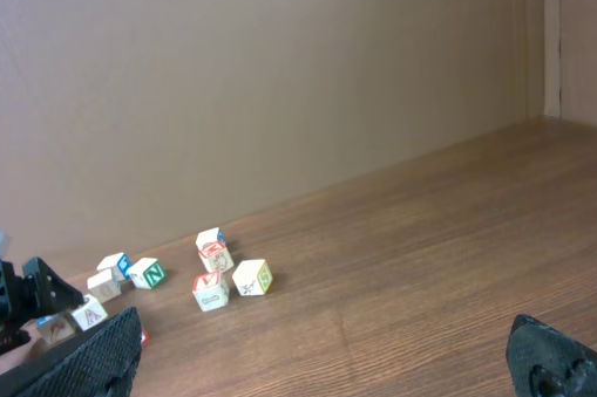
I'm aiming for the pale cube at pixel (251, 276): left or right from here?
Left
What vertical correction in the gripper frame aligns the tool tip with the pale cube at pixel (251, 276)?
Down 19 centimeters
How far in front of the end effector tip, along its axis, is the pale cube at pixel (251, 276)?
27 centimeters
